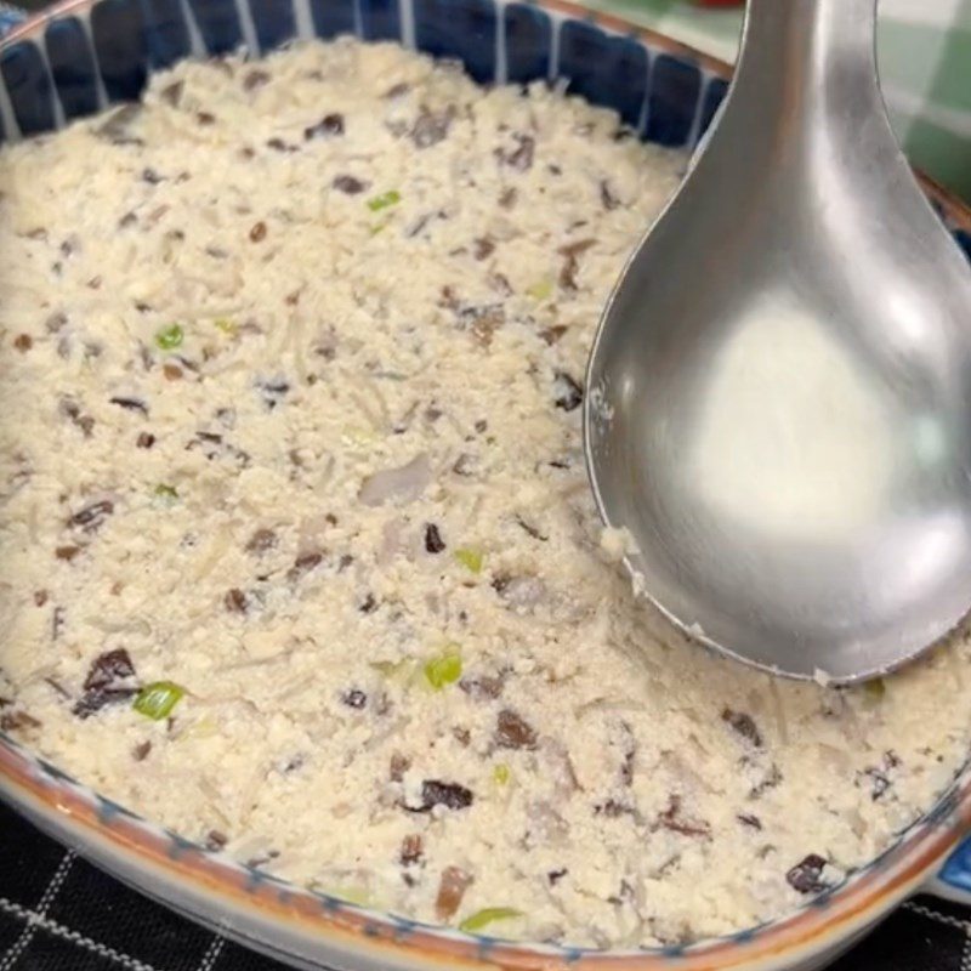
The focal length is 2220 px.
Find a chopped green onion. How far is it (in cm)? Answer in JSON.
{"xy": [487, 918], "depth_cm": 41.8}
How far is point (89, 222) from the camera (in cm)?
51.9
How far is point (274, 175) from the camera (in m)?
0.530
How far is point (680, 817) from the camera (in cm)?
43.4
